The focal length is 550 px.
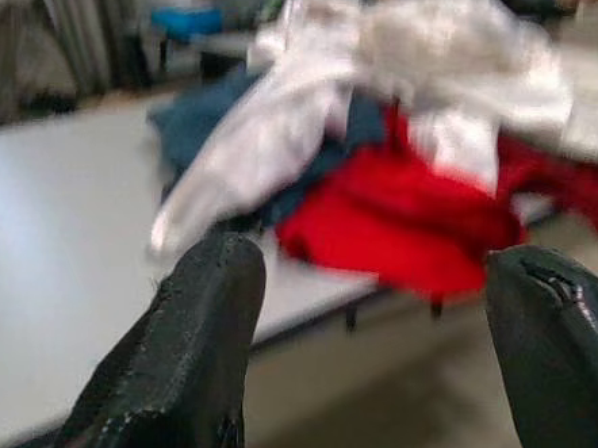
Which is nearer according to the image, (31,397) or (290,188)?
(31,397)

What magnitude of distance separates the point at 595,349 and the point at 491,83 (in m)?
0.50

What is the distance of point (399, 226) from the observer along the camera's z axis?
16.12 inches

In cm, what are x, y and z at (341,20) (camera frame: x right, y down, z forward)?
(4.5, -21.2, 57.5)

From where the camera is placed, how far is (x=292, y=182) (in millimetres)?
457

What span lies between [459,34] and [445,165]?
0.15 meters

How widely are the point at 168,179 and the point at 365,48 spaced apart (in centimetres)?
25.5

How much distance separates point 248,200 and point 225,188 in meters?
0.02

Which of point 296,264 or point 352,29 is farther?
point 352,29

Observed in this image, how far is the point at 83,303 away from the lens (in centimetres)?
39.5

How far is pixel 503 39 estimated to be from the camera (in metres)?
0.50

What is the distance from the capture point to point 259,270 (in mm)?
99

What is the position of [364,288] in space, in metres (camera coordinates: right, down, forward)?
(0.045, 0.044, 0.373)

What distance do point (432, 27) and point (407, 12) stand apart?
2.9cm

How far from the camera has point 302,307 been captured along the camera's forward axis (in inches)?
14.32

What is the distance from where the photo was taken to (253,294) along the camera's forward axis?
95 millimetres

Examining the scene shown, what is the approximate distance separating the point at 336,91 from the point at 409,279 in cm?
20.1

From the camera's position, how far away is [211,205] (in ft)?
1.38

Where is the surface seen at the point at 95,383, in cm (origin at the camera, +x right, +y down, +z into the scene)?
(-2.3, 1.8, 6.5)

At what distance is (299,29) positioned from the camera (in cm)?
57.5

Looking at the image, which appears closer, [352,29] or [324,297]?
[324,297]
